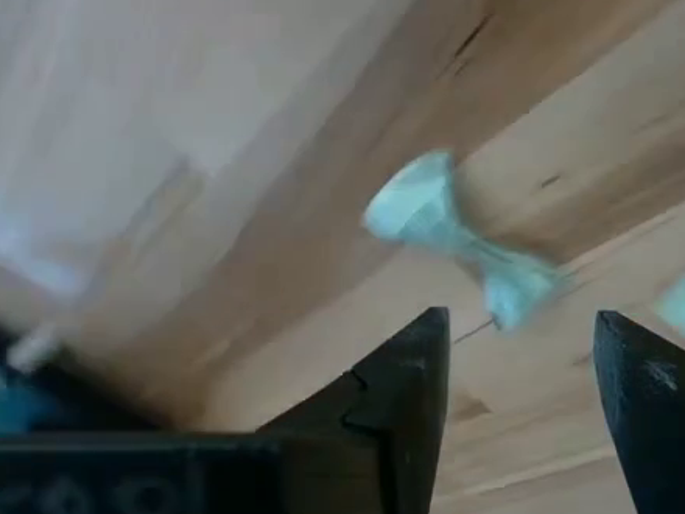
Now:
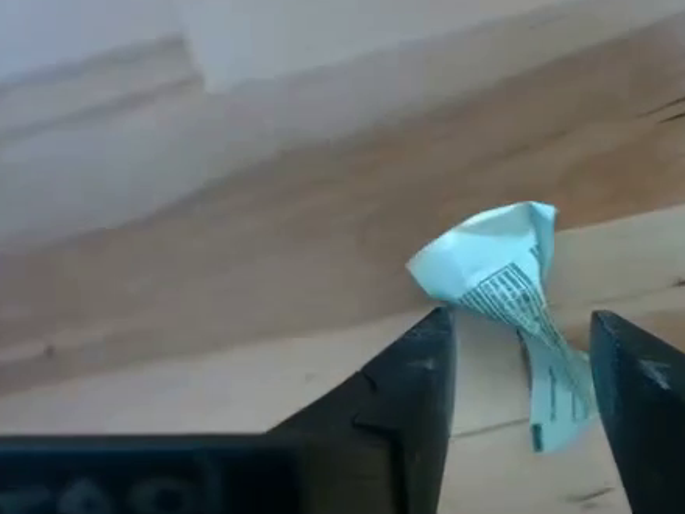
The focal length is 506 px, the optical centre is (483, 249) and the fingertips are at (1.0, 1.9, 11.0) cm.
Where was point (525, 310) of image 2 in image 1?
[443, 235]
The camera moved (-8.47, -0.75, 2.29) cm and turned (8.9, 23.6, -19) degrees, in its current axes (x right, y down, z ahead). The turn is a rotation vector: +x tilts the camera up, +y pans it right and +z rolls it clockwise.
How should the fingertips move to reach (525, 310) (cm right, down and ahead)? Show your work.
In image 1: (443, 235)
Lens distortion: small
With the camera's turn undone = (443, 235) rotated by (-8.9, -23.6, 19) degrees = (210, 265)
Parallax in x = 210 - 525 = -315 px
Pixels from centre = 210 - 483 = -273 px
Depth = (focal length * move right - pixels from centre * move ahead) / parallax = (506 * (-8.47) - (-273) * 2.29) / (-315) = (-4285.82 - (-625.17)) / (-315) = -3660.65 / (-315) = 11.6 cm
Right of the camera = (x - centre x) * depth / focal length = (525 - 483) * 11.6 / 506 = 1.0 cm
Down from the camera = (y - centre y) * depth / focal length = (310 - 249) * 11.6 / 506 = 1.4 cm
From the fingertips = (right, down, depth) - fingertips = (1.0, 1.4, 11.6) - (1.0, 1.9, 11.0) = (0.0, -0.5, 0.6) cm
Is that point where the fingertips would close? maybe
